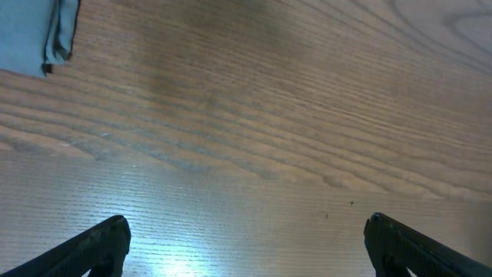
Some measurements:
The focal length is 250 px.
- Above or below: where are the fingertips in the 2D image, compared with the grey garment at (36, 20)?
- Below.
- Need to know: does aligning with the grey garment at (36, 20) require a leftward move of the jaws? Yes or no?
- Yes.
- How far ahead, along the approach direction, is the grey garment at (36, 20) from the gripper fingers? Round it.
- 6 inches.
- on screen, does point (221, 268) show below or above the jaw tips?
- Below.
